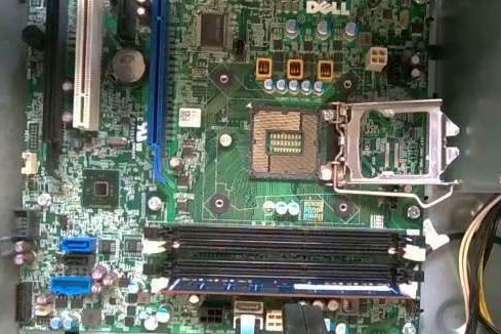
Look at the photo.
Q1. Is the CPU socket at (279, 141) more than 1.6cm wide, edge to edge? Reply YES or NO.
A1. YES

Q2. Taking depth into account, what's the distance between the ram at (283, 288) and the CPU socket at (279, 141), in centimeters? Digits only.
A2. 8.6

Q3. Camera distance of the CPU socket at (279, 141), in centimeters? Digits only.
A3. 24.5

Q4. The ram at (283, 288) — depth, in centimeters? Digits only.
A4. 22.8

